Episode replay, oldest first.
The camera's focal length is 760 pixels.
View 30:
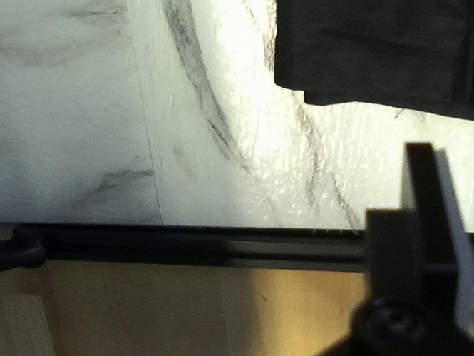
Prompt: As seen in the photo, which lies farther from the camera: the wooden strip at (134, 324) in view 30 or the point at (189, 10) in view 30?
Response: the wooden strip at (134, 324) in view 30

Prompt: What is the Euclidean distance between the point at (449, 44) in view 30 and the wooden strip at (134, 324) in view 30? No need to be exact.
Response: 30 cm

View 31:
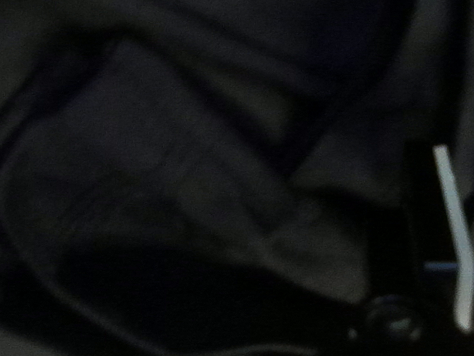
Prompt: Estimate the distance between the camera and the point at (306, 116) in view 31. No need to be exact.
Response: 16 cm

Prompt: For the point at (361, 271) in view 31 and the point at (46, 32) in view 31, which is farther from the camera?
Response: the point at (361, 271) in view 31

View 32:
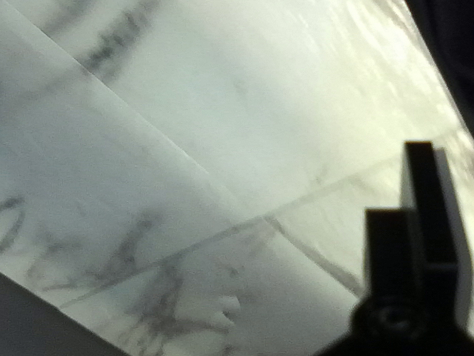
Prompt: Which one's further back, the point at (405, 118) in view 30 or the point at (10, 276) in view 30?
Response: the point at (10, 276) in view 30

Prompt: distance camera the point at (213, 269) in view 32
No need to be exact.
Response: 38 cm

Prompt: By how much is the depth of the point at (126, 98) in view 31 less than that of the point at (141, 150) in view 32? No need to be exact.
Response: 18 cm

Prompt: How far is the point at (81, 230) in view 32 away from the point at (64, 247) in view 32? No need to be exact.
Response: 2 cm

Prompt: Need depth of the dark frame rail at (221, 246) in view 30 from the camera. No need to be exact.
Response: 50 cm

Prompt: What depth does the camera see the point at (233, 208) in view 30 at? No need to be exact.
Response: 50 cm

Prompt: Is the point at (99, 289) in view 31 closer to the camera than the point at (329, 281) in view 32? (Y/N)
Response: Y

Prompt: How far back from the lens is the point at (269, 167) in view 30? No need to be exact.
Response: 48 cm

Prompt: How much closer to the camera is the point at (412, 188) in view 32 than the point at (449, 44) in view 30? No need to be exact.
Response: 28 cm

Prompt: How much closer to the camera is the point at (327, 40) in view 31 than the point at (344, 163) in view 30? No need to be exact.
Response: 32 cm

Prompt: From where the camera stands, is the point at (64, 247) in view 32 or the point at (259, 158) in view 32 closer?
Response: the point at (259, 158) in view 32

